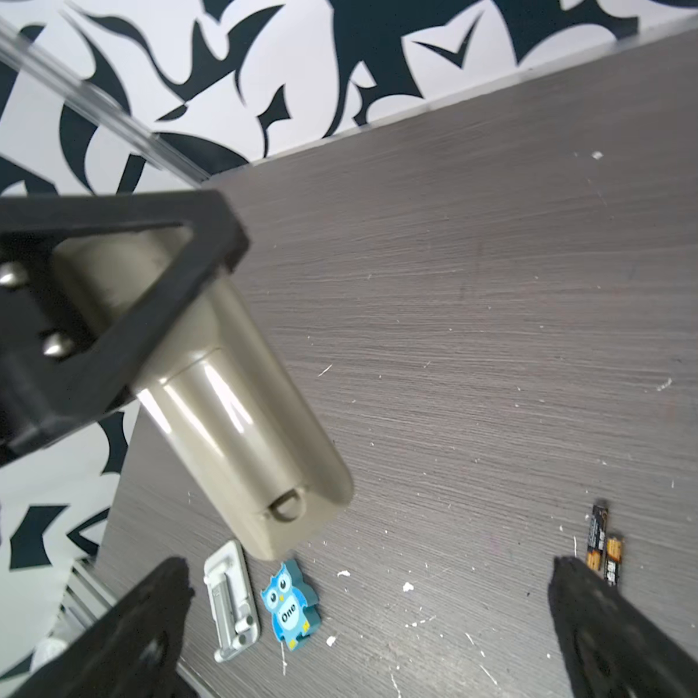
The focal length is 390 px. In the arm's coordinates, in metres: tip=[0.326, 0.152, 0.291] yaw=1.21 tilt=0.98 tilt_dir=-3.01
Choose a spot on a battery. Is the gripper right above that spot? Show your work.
Battery: at (597, 534)
Where the gripper would land: (571, 528)
Offset right in the picture ≈ 0.019 m
Offset up in the picture ≈ -0.004 m
Picture right, in the arm's axes = (cos(yaw), sin(yaw)) = (cos(1.21), sin(1.21)) = (0.353, 0.936)
Picture up, in the arm's axes = (-sin(yaw), cos(yaw)) = (-0.936, 0.353)
Move = offset right * picture right + offset up * picture up = 0.019 * (0.353, 0.936) + (-0.004) * (-0.936, 0.353) = (0.010, 0.016) m
Goal = tip + move = (0.326, 0.152) + (0.010, 0.016) = (0.336, 0.168) m
Distance to move = sqrt(0.010^2 + 0.016^2) = 0.019 m
Lined up (within 0.02 m)? 0.019 < 0.02, so yes
